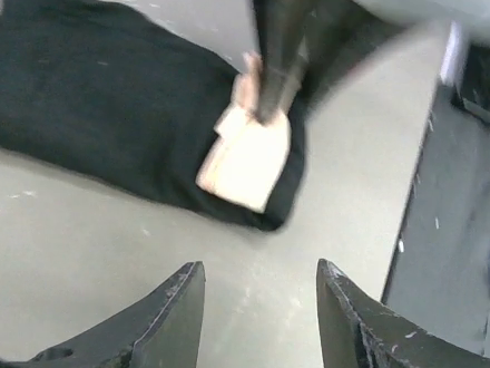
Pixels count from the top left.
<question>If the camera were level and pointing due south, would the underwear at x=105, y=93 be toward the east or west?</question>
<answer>east</answer>
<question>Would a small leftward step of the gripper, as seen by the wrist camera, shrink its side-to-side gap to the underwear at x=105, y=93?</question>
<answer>yes</answer>
